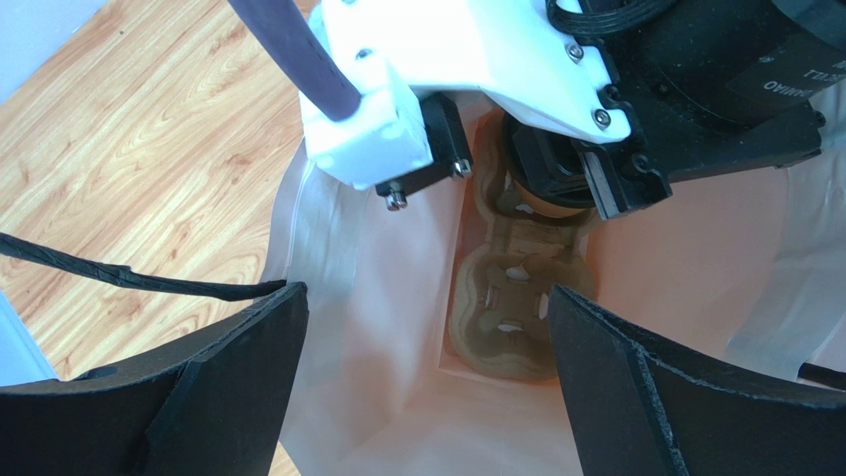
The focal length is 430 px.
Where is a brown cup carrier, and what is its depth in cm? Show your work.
Location: (518, 258)
Edges: (458, 239), (581, 256)
Size in pixels = √((581 - 458)² + (256 - 239)²) = 124 px
Actual size ≈ 10.0 cm
Distance = focal length · actual size / size in pixels = 430 · 10.0 / 124 = 34.7 cm
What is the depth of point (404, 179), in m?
0.086
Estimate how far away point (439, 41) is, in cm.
8.7
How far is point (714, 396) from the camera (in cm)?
6.2
